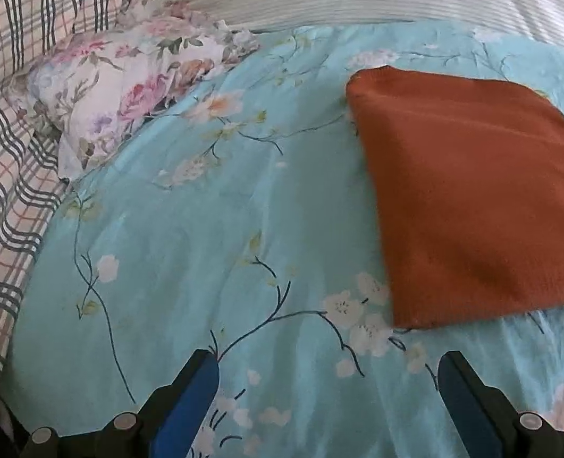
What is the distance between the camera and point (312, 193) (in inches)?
10.81

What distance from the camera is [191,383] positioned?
0.092 meters

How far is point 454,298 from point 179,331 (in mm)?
173

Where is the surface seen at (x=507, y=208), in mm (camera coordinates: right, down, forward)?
(145, -18, 178)

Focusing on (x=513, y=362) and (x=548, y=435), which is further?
(x=513, y=362)

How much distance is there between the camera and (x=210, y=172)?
0.333 meters

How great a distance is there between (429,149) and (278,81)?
0.976 ft

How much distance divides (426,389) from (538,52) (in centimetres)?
61.6

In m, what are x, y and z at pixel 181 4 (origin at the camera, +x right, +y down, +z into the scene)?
(-0.240, -0.503, 0.585)

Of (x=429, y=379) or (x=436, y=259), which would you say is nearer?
(x=429, y=379)

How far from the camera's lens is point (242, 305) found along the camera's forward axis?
0.691 feet

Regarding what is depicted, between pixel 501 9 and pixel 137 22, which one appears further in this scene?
pixel 137 22

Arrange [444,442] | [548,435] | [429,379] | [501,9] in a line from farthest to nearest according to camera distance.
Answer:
[501,9] → [429,379] → [444,442] → [548,435]

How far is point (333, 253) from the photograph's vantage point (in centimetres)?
22.4

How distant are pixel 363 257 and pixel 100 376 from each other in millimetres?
207

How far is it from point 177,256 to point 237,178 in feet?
0.325

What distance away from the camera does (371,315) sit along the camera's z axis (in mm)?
183

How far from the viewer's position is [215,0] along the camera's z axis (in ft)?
1.851

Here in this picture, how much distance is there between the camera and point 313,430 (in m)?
0.146

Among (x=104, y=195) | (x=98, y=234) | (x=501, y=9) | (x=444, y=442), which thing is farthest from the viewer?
(x=501, y=9)

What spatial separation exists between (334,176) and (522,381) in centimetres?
21.6

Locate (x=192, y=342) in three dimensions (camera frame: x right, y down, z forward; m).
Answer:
(-0.059, 0.071, 0.197)

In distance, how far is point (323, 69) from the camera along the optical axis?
442 mm
